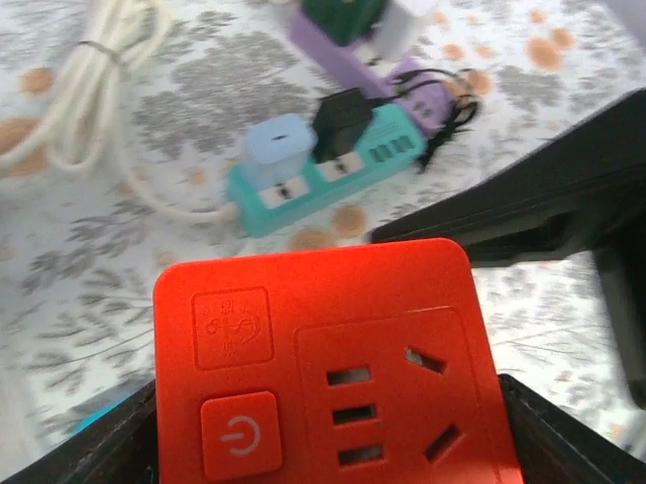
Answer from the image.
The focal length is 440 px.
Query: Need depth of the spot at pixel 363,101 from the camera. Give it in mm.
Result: 293mm
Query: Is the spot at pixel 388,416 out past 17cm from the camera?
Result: nope
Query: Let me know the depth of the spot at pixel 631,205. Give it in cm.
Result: 11.7cm
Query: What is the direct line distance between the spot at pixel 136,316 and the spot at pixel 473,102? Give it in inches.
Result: 12.0in
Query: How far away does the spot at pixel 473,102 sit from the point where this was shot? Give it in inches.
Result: 14.1in
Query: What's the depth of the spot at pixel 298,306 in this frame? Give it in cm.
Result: 7.7cm
